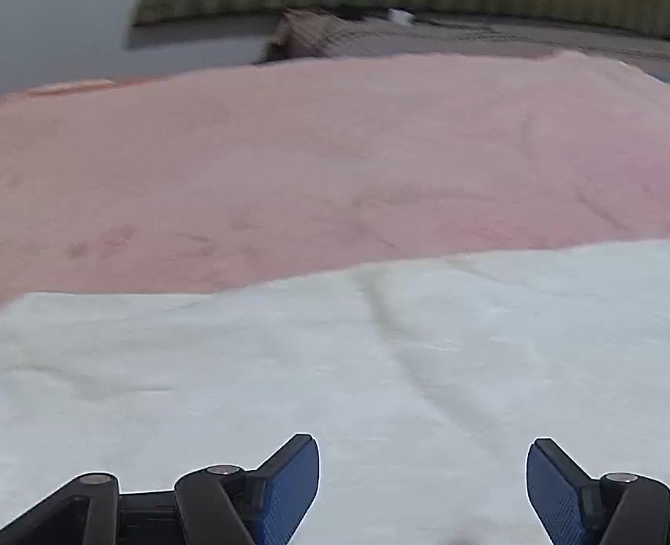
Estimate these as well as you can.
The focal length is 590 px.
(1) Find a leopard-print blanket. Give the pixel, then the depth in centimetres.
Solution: This photo doesn't show any leopard-print blanket.
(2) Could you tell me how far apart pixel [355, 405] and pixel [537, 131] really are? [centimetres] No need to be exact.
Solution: That's roughly 42 cm.
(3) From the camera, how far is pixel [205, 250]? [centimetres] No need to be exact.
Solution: About 34 cm from the camera.
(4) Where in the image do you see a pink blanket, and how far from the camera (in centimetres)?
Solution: [283, 160], 46 cm
